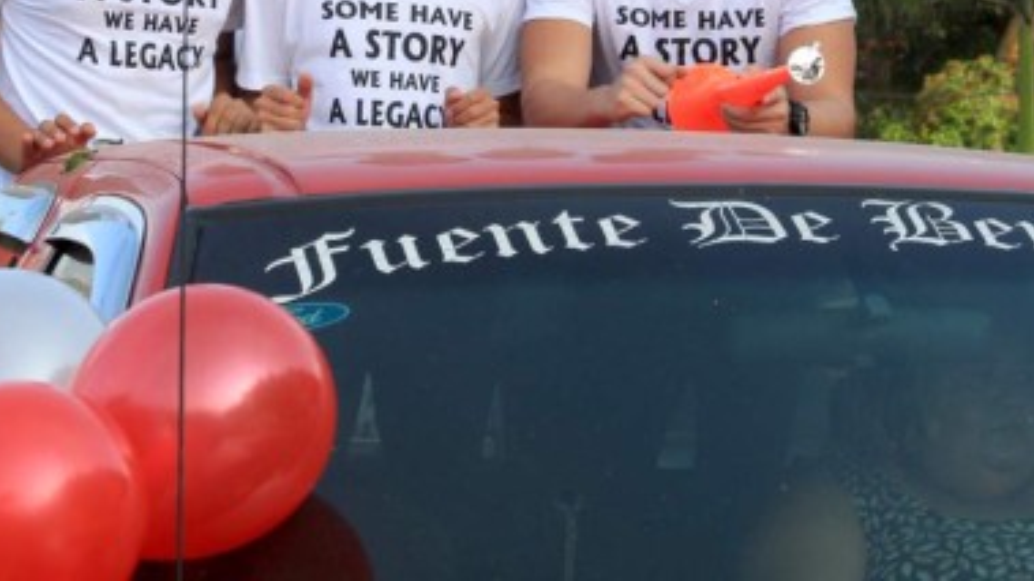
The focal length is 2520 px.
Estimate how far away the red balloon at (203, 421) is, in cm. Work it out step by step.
Opposite edges: (159, 292), (262, 538)
True size ≈ 26.5 cm
Apparent size = √((262 − 159)² + (538 − 292)²) = 267 px
Distance = focal length × true size / apparent size = 2520 × 26.5 / 267 = 250.1 cm
